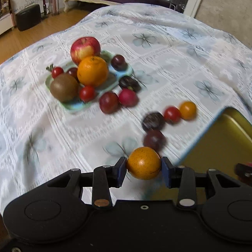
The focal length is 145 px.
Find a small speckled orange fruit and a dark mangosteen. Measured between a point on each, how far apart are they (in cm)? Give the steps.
Small speckled orange fruit: pixel (143, 163), depth ~ 13.3 cm
Dark mangosteen: pixel (153, 121), depth ~ 25.2 cm
Gap across the image ~ 4.6 cm
Depth gap = 25.2 - 13.3 = 11.9 cm
Straight-line distance = sqrt(gap across the image**2 + depth gap**2) = sqrt(4.6**2 + 11.9**2) = 12.8 cm
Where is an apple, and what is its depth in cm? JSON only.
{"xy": [85, 49], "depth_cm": 26.0}
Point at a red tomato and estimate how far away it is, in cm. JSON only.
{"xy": [171, 114], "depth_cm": 25.7}
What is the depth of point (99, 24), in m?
0.456
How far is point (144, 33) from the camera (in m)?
0.381
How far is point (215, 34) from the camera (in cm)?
45.3
